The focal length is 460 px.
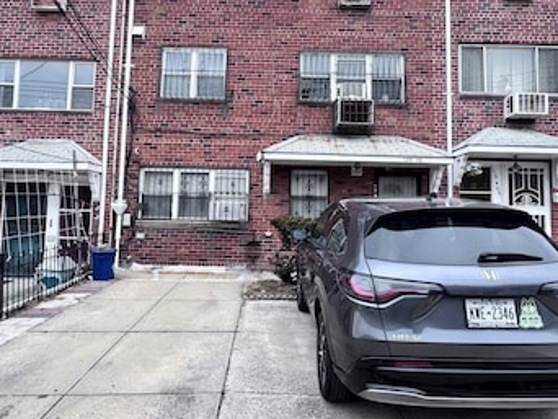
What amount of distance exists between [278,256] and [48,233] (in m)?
5.52

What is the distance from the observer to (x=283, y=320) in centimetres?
619

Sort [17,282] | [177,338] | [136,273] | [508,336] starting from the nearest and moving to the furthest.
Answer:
[508,336] < [177,338] < [17,282] < [136,273]

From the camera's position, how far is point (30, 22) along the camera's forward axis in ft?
36.5

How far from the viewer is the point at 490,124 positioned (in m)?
11.4

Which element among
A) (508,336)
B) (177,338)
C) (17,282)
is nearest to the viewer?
(508,336)

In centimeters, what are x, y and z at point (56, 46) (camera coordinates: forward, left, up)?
(1111, 558, 408)

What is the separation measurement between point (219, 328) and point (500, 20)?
34.7 feet

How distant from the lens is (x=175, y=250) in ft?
35.8

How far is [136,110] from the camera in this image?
36.3 feet

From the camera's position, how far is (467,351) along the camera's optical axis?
2.74 metres

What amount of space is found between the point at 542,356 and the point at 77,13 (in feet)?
39.6

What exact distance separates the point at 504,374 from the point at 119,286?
7.41 meters

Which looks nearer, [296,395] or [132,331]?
[296,395]

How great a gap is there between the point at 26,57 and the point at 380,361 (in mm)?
11755

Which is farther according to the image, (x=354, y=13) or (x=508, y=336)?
(x=354, y=13)

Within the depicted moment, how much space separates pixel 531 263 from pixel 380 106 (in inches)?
350

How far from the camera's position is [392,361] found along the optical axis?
2.79 metres

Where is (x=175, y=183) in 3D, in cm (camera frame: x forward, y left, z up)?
(1108, 256, 65)

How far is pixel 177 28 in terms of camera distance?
11.3 m

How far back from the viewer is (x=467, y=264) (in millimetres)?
2977

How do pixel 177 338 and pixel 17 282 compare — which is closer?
pixel 177 338

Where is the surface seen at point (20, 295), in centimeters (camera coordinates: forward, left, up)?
(697, 405, -135)
